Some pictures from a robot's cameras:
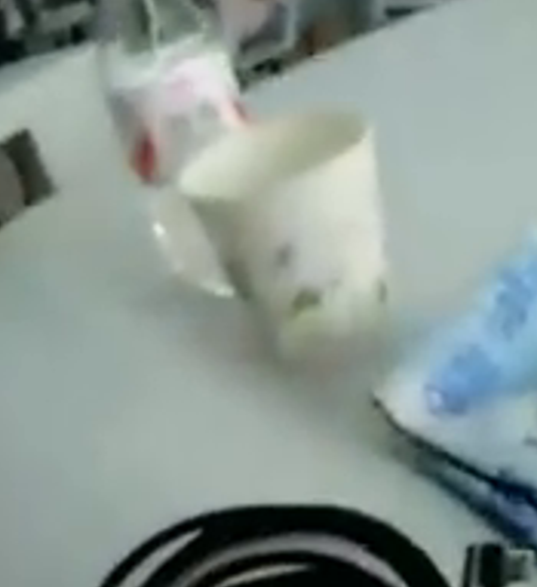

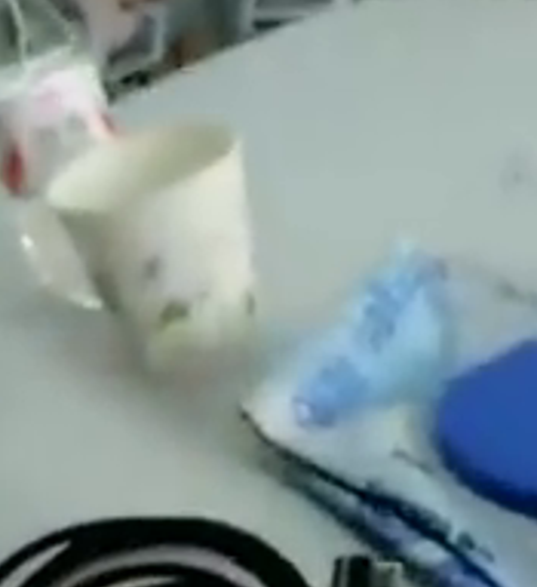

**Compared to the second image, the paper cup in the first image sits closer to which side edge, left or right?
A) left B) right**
B

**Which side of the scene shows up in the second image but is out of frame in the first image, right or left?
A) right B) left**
A

